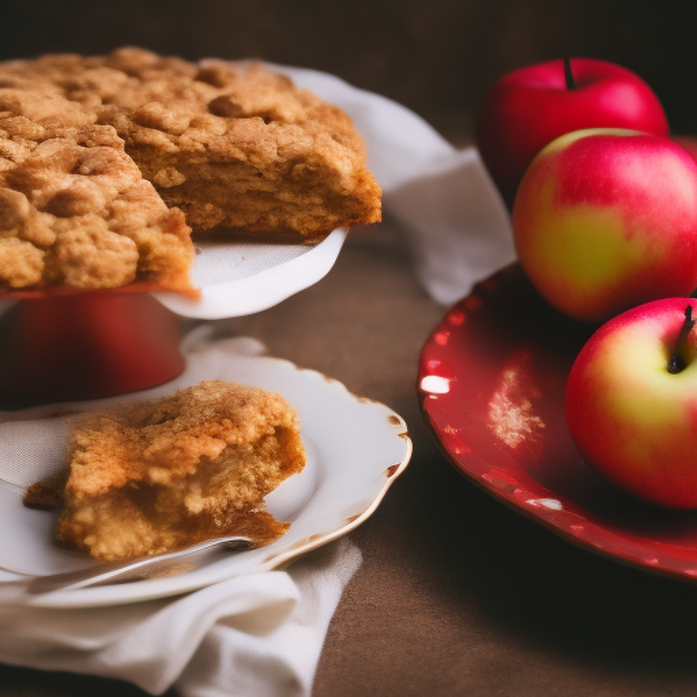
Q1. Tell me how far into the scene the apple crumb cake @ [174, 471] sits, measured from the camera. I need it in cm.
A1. 49.4 cm

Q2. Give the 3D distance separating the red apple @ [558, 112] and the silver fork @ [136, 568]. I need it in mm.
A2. 329 mm

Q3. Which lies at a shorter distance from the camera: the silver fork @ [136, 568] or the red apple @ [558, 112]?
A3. The silver fork

